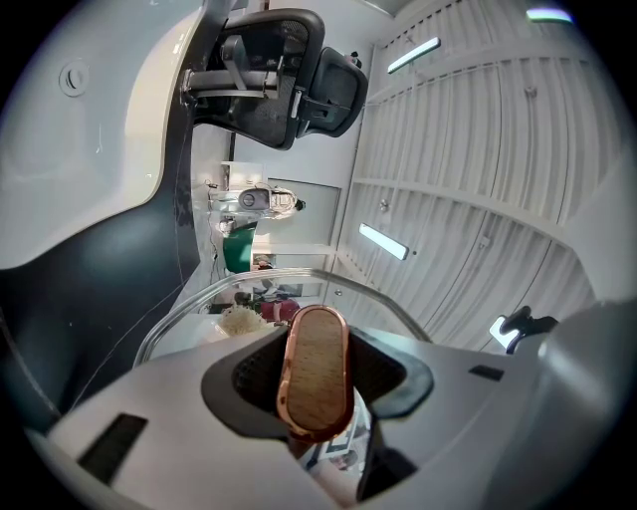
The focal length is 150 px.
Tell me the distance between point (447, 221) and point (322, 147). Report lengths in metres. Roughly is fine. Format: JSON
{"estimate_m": 2.73}
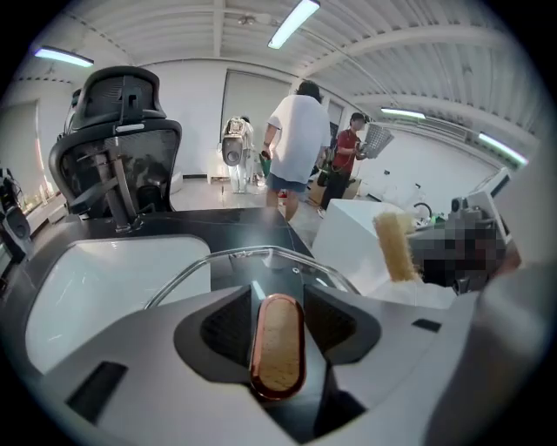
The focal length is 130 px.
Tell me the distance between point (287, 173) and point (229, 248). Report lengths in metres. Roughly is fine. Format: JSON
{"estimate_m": 1.03}
